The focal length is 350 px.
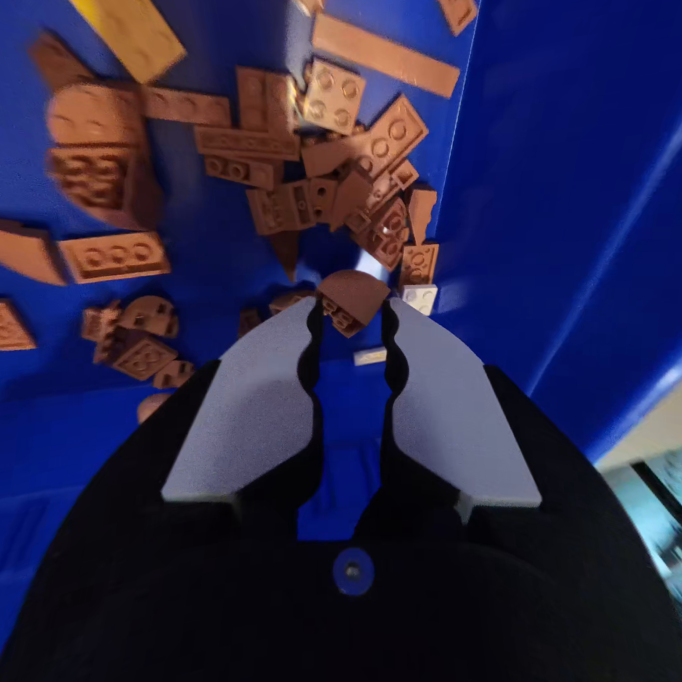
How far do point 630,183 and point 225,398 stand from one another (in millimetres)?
100

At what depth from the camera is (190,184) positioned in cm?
12.3

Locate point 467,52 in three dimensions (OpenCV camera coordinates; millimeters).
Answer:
(41, -93, 109)

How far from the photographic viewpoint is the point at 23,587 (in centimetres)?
13.3

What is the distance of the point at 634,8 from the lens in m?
0.063

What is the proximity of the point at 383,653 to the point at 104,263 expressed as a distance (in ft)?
0.471

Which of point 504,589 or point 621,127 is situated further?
point 621,127

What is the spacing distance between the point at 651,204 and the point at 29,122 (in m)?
0.163

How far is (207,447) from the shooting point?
2.87 inches

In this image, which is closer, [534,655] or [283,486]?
[534,655]

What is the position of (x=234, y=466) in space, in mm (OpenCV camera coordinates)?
(-20, 24, 70)

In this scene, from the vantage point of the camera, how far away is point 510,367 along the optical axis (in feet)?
0.394

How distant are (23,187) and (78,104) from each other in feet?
0.130

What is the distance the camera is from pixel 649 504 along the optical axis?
2.675 meters

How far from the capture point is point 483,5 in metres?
0.099

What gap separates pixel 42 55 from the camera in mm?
92

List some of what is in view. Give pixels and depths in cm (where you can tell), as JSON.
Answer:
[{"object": "rounded brown brick", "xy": [351, 296], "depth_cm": 13.6}, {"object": "small white plate", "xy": [420, 298]}]

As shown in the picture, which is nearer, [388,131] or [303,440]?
[303,440]
